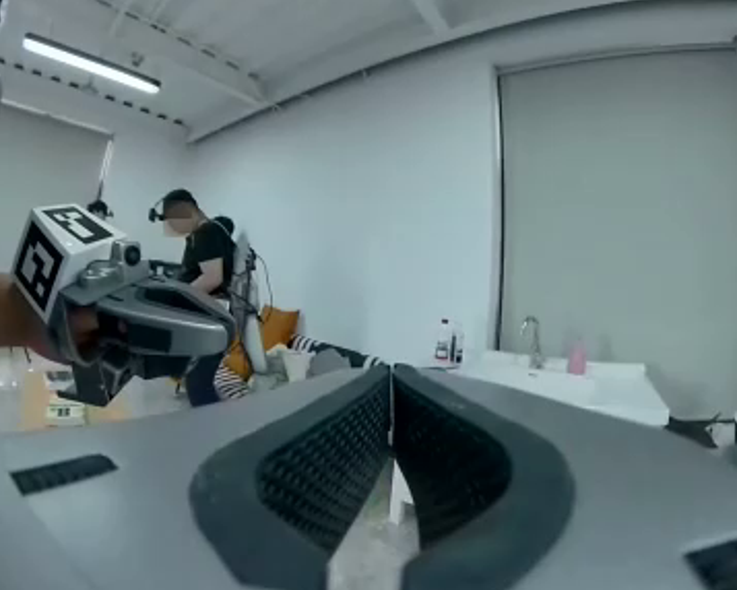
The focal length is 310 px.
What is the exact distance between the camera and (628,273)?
1260mm

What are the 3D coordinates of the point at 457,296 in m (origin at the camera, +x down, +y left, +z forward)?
(0.016, -0.465, 1.625)

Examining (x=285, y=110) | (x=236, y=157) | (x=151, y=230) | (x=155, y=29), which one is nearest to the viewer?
(x=155, y=29)

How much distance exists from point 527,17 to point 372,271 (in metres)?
1.752

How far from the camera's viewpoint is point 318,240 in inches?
86.25

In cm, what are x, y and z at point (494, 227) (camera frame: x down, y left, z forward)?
(-33.2, -66.0, 152.5)

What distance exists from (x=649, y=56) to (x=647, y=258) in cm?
114.1

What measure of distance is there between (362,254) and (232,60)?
1923mm

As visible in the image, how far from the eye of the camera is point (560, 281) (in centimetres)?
147.1

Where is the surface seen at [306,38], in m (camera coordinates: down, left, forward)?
(-1.753, 0.486, 1.685)

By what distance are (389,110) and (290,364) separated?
1.718m

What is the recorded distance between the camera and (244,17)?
146.8 centimetres

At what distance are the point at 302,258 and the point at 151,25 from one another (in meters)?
2.101

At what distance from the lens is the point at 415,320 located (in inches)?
70.03

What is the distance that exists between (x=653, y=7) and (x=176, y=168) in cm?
477.3

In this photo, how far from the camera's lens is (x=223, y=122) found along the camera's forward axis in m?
2.807

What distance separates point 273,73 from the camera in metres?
2.144

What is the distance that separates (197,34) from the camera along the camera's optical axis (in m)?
1.611

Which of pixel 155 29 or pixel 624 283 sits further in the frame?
pixel 155 29

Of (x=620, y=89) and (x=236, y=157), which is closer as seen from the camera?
(x=620, y=89)

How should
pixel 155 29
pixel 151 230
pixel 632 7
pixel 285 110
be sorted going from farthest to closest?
1. pixel 151 230
2. pixel 285 110
3. pixel 155 29
4. pixel 632 7

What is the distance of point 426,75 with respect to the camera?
1611 mm
